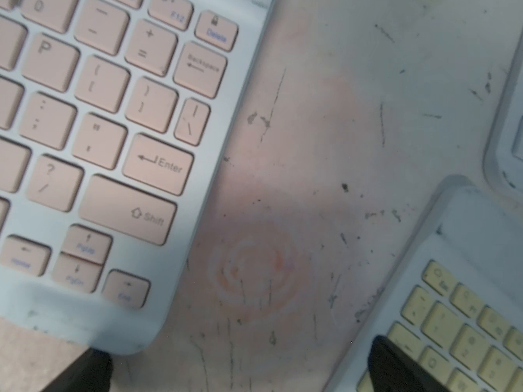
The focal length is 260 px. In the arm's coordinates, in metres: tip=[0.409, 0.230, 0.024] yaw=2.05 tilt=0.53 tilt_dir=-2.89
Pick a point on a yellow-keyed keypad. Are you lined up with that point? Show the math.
Yellow-keyed keypad: at (470, 346)
Where the gripper would land: (232, 336)
Error right in the picture ~ 0.106 m
Error up in the picture ~ -0.008 m
Picture right, in the arm's axes = (cos(yaw), sin(yaw)) = (cos(2.05), sin(2.05)) = (-0.461, 0.887)
Picture up, in the arm's axes = (-sin(yaw), cos(yaw)) = (-0.887, -0.461)
Move = error right * picture right + error up * picture up = 0.106 * (-0.461, 0.887) + (-0.008) * (-0.887, -0.461) = (-0.042, 0.098) m
Goal = tip + move = (0.409, 0.230) + (-0.042, 0.098) = (0.367, 0.328) m
Length of the move = sqrt((-0.042)**2 + 0.098**2) = 0.107 m
Lined up (within 0.02 m)? 0.107 >= 0.02, so no
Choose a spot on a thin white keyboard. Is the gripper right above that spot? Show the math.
Thin white keyboard: at (52, 79)
Where the gripper would land: (232, 336)
Error right in the picture ~ -0.061 m
Error up in the picture ~ 0.086 m
Picture right, in the arm's axes = (cos(yaw), sin(yaw)) = (cos(2.05), sin(2.05)) = (-0.461, 0.887)
Picture up, in the arm's axes = (-sin(yaw), cos(yaw)) = (-0.887, -0.461)
Move = error right * picture right + error up * picture up = -0.061 * (-0.461, 0.887) + 0.086 * (-0.887, -0.461) = (-0.048, -0.094) m
Goal = tip + move = (0.409, 0.230) + (-0.048, -0.094) = (0.361, 0.136) m
Length of the move = sqrt((-0.048)**2 + (-0.094)**2) = 0.106 m
Lined up (within 0.02 m)? 0.106 >= 0.02, so no
